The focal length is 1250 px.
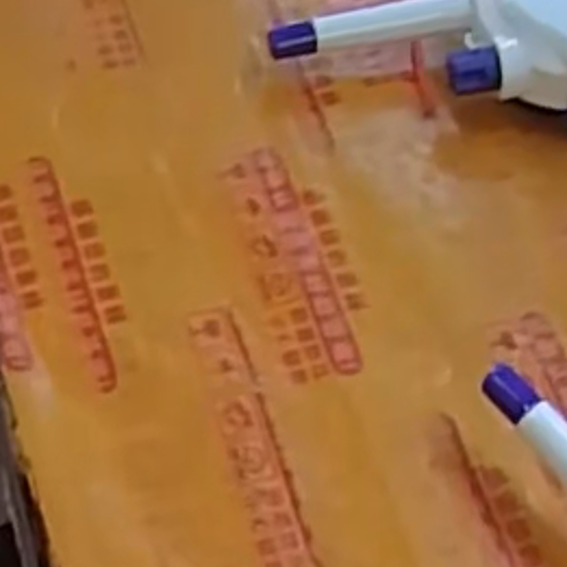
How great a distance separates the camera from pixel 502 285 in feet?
1.132

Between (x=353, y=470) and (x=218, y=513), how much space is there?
0.036m

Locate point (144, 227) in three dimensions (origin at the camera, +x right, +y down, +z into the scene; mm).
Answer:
(-39, -16, 359)

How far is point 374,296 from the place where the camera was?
0.345 m

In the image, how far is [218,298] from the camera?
13.54 inches

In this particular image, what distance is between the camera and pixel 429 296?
343 mm

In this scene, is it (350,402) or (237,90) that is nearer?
(350,402)

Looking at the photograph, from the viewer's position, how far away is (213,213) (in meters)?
0.361

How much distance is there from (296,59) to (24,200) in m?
0.094

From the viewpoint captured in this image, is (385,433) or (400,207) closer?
(385,433)

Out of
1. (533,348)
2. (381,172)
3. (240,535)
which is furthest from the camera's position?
(381,172)

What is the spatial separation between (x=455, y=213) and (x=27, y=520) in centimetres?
14.8

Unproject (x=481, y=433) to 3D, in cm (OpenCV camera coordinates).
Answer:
(5.1, 3.9, 31.9)

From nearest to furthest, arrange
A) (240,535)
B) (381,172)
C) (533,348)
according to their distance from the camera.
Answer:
(240,535) → (533,348) → (381,172)

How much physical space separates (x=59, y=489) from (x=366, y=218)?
11.8 cm

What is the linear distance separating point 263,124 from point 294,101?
14 millimetres

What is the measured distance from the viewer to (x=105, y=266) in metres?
0.347

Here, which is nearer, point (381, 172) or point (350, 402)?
point (350, 402)

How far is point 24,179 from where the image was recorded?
365mm

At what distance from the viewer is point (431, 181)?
0.368 m

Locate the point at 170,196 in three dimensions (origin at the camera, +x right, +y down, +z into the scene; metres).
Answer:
(-0.032, -0.025, 0.365)

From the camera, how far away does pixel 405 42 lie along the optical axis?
39.2 cm

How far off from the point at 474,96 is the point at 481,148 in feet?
0.054
